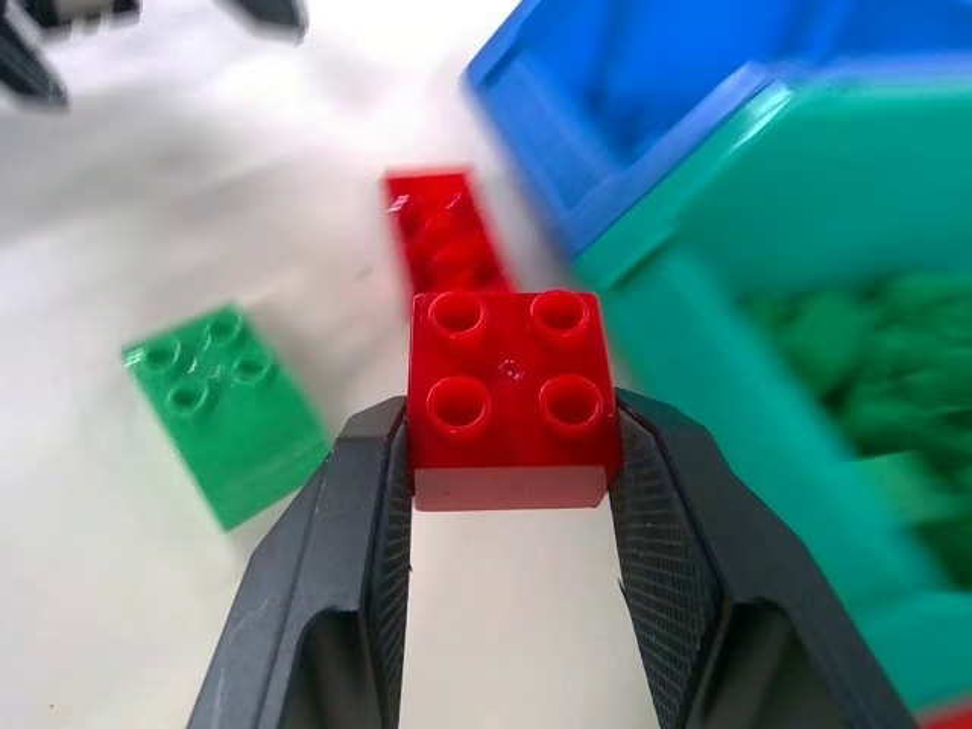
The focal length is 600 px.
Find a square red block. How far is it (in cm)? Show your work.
Location: (511, 397)
Opposite edges: (511, 289), (516, 509)
Size in pixels = sqrt((516 - 511)^2 + (509 - 289)^2) = 220 px
Actual size ≈ 3.6 cm
Distance from the camera = focal length * actual size / size in pixels = 600 * 3.6 / 220 = 9.8 cm
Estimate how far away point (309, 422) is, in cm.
15.0
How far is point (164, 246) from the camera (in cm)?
21.2
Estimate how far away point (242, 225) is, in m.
0.223
